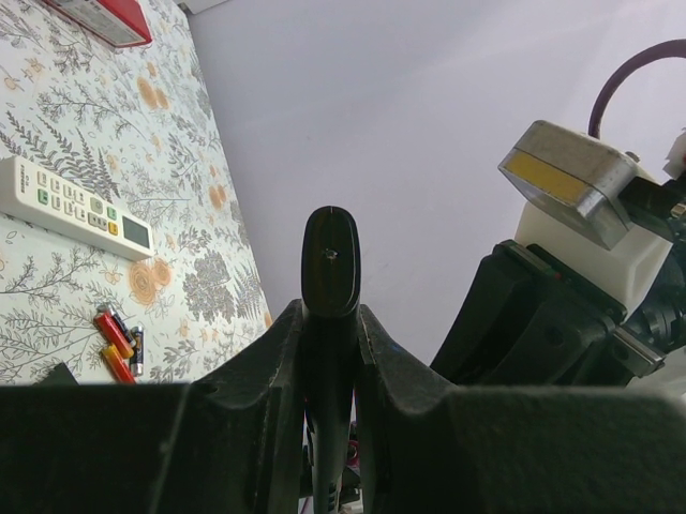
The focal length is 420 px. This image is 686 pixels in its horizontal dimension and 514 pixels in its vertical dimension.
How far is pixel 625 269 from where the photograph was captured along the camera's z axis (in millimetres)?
156

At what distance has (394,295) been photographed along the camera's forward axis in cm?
79.8

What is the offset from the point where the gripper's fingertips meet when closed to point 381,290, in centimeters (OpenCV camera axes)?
(8.9, 3.9, 65.1)

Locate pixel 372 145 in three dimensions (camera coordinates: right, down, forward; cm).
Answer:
(7.1, -21.8, 78.9)

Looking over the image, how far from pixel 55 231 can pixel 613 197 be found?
1.122 ft

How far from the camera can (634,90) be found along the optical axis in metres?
0.727

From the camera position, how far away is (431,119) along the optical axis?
0.775m

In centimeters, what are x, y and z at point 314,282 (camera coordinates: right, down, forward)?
(-0.5, 0.5, 9.7)

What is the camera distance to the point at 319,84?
79.5 cm

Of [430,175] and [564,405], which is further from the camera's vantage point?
[430,175]

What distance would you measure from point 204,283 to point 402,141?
45.7cm

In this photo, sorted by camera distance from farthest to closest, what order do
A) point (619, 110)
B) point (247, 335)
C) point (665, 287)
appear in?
point (619, 110) → point (247, 335) → point (665, 287)

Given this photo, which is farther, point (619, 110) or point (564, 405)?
point (619, 110)

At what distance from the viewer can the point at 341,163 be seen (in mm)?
797

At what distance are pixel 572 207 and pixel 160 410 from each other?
14.0cm

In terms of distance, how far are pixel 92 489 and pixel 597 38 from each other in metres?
0.947

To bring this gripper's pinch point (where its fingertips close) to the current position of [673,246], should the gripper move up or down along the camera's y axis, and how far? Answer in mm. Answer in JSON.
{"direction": "up", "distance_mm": 24}

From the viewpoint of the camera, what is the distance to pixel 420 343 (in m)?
0.797

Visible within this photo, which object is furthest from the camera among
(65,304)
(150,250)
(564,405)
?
(150,250)

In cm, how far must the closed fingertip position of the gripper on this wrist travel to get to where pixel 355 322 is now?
5.2

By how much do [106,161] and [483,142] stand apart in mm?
625

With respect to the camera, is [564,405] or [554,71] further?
[554,71]

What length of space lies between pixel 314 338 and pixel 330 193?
0.719 meters

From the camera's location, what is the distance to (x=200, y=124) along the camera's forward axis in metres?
0.686

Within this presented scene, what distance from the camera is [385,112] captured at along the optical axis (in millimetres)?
784

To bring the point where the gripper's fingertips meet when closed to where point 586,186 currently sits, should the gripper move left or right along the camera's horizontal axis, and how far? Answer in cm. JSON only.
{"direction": "right", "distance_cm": 8.2}

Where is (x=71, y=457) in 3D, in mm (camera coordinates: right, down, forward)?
(-19, 14, 30)
